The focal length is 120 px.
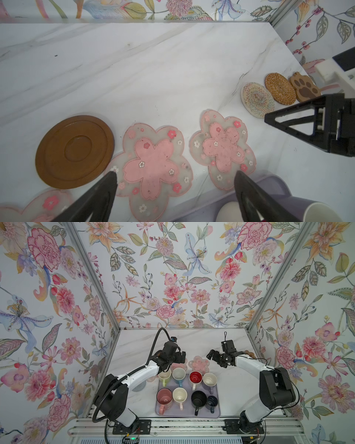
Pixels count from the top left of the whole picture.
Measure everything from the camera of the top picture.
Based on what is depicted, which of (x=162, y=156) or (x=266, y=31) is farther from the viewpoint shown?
(x=266, y=31)

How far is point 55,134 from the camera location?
0.21 meters

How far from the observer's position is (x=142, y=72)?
30.1 cm

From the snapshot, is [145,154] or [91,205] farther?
[145,154]

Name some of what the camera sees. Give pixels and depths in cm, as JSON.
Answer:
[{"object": "colourful woven round", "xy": [257, 100], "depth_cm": 34.5}, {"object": "brown disc", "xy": [75, 152], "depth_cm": 20.8}, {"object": "rattan round", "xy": [280, 88], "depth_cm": 38.7}, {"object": "paw", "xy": [304, 89], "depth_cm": 40.7}]

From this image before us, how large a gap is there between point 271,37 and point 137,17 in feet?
1.68

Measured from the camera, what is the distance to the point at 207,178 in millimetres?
246

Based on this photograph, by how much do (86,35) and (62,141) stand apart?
0.797 feet

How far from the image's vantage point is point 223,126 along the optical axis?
0.30 metres

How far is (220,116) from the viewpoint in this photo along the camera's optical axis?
30.4cm

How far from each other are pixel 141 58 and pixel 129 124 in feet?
0.54

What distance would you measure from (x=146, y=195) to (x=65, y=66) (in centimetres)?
29.4

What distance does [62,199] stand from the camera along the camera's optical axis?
7.39 inches

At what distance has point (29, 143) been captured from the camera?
0.20 m

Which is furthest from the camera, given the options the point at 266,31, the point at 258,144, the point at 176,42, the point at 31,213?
the point at 266,31

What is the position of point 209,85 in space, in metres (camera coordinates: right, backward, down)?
(0.090, -0.332, -0.056)

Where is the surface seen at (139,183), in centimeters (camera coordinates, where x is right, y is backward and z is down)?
(-6.3, -21.7, 12.2)

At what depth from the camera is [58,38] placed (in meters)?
0.29
